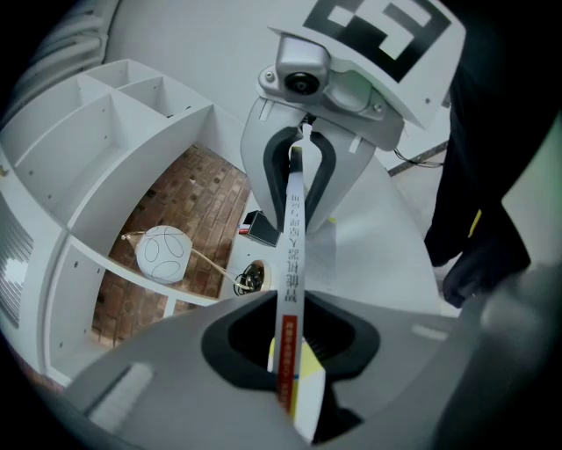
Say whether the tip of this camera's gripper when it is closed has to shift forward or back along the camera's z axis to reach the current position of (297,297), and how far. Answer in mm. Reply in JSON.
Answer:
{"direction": "back", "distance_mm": 28}

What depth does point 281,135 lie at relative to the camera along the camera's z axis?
0.279ft

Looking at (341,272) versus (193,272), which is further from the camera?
(193,272)

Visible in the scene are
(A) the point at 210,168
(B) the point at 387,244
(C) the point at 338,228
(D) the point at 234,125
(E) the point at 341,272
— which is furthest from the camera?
(A) the point at 210,168

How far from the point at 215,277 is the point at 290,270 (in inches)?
21.84

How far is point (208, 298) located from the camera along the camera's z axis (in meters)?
0.24

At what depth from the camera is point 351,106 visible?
0.06 metres

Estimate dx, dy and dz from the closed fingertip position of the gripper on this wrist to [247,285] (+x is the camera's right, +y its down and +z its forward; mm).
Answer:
(-122, 135, 268)

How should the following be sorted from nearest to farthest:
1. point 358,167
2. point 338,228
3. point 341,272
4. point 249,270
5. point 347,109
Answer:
point 347,109, point 358,167, point 341,272, point 338,228, point 249,270

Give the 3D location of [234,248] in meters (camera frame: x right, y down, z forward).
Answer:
(-0.222, 0.109, 0.560)

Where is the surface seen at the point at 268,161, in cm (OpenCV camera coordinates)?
(-1.2, -4.8, 9.7)

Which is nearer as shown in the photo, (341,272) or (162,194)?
(341,272)

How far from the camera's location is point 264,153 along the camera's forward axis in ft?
0.30

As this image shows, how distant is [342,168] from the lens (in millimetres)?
90

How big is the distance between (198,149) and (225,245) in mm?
596

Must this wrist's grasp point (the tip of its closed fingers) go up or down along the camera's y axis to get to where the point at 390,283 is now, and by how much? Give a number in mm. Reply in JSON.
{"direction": "down", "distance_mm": 45}

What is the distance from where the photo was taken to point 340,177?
0.09 m

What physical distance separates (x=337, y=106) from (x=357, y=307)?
4.79 inches

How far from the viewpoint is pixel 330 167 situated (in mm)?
95

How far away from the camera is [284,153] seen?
0.12 meters

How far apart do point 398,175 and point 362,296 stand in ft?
4.21

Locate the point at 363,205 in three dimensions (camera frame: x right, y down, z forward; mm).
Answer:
(182, -43, 281)

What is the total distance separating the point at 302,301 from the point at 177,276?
0.28 meters

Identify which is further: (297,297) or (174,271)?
(174,271)

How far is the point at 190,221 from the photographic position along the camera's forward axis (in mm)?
521

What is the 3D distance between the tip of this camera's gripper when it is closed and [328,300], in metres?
0.04

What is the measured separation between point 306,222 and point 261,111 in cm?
9.6
